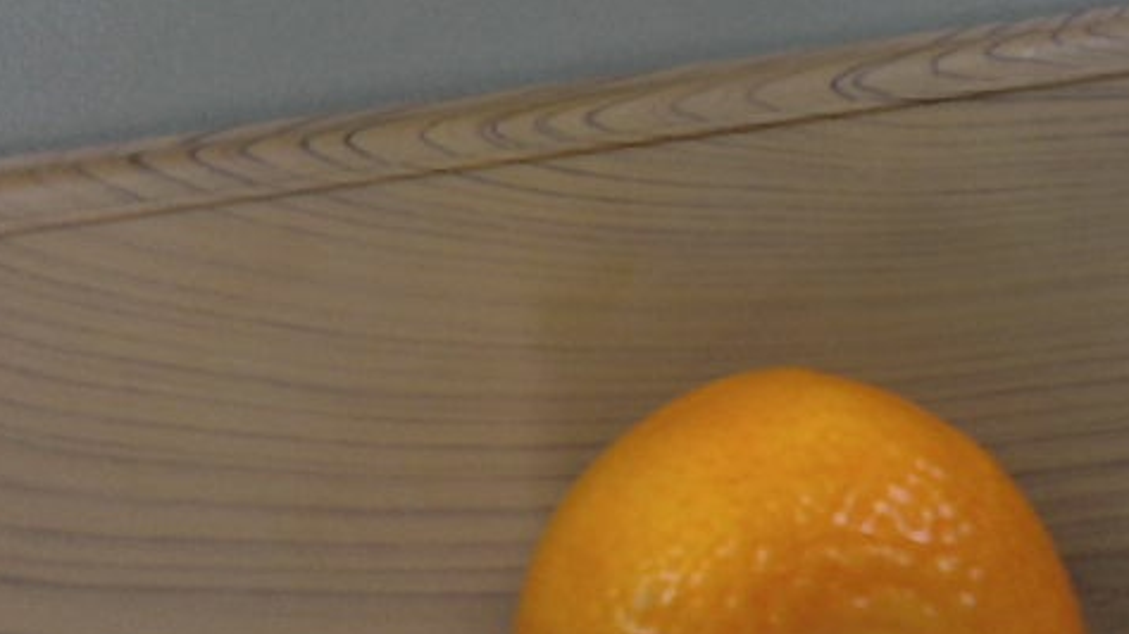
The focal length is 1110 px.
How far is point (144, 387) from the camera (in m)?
0.17
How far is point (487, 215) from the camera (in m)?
0.18
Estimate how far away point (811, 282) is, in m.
0.18
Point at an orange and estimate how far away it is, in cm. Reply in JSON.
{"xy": [791, 561], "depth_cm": 12.3}
